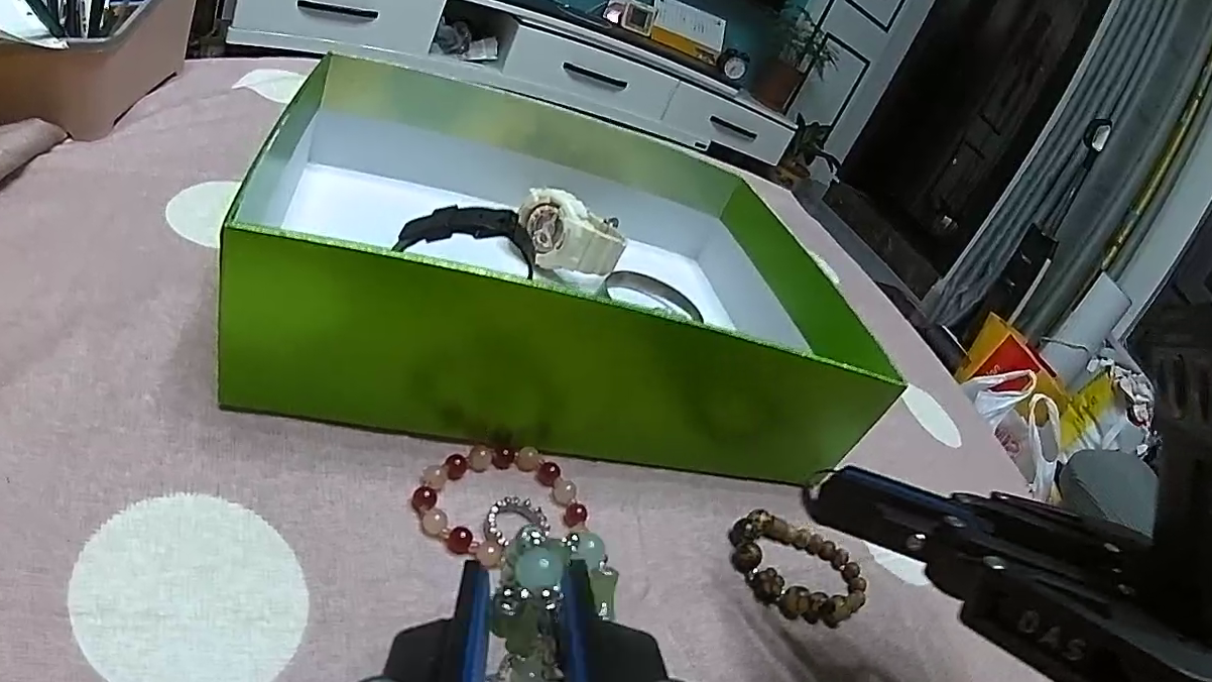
Tell me how far into the scene the cream watch sits, measured from the camera.
A. 311 mm B. 145 mm

A

To pick up the cream watch, how wide is it across?
A. 39 mm B. 20 mm C. 75 mm D. 145 mm

A

Along whichever side is longest, how long is the cream watch?
A. 61 mm B. 93 mm

A

If I'm looking through this camera, how far away is the green box?
A. 91 mm B. 184 mm

B

